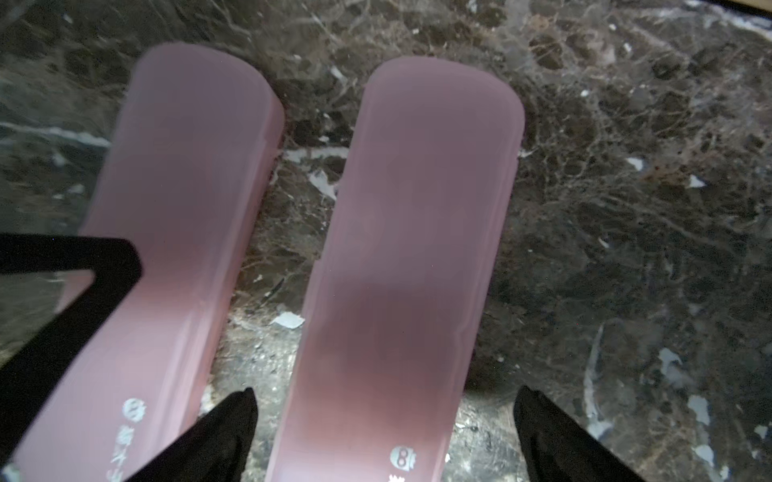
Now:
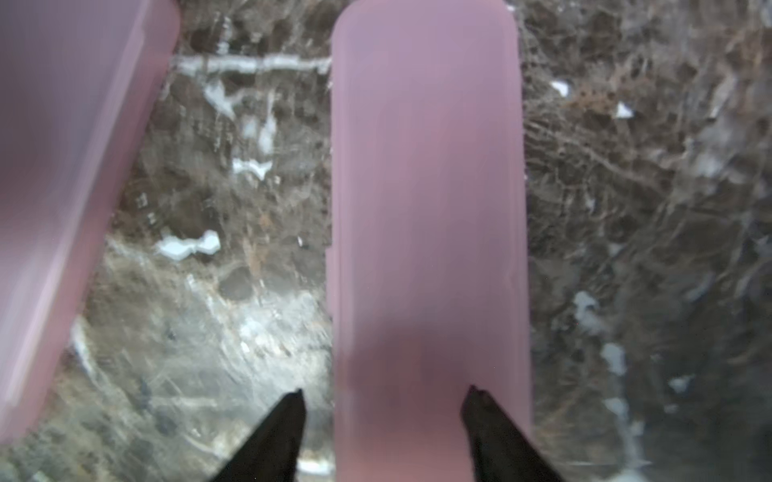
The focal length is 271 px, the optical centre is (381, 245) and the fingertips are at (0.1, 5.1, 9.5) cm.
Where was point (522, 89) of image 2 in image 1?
[599, 165]
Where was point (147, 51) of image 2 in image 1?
[265, 153]
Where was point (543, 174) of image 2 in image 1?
[623, 243]
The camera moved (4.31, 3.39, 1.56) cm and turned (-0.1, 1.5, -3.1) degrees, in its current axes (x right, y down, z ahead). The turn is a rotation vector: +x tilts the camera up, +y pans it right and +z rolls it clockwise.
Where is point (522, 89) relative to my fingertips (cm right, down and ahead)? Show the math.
Match in image 1: (599, 165)
Lens distortion: small
Without the rotation = (599, 165) rotated by (0.1, -1.5, 3.1) degrees = (592, 178)
Parallax in y = 178 - 89 = 89 px
Pixels from centre = 178 - 245 = -67 px
Depth = (focal length × move down - pixels from centre × move ahead) / parallax = (271 × 3.39 - (-67) × 1.56) / 89 = (918.69 - (-104.52)) / 89 = 1023.21 / 89 = 11.5 cm
Right of the camera ≈ 6.0 cm
Down from the camera ≈ -6.2 cm
Offset = (right, down, depth) - fingertips = (6.0, -6.2, 11.5) - (0.1, 5.1, 9.5) = (5.9, -11.3, 2.0) cm
Would closing now pinch that exact spot? no
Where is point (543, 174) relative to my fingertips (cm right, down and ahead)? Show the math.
Match in image 1: (623, 243)
Lens distortion: small
Without the rotation = (623, 243) rotated by (0.1, -1.5, 3.1) degrees = (610, 255)
Parallax in y = 255 - 174 = 81 px
Pixels from centre = 255 - 245 = 10 px
Depth = (focal length × move down - pixels from centre × move ahead) / parallax = (271 × 3.39 - 10 × 1.56) / 81 = (918.69 - 15.6) / 81 = 903.09 / 81 = 11.1 cm
Right of the camera ≈ 6.6 cm
Down from the camera ≈ -2.7 cm
Offset = (right, down, depth) - fingertips = (6.6, -2.7, 11.1) - (0.1, 5.1, 9.5) = (6.5, -7.8, 1.6) cm
Would closing now pinch that exact spot? no
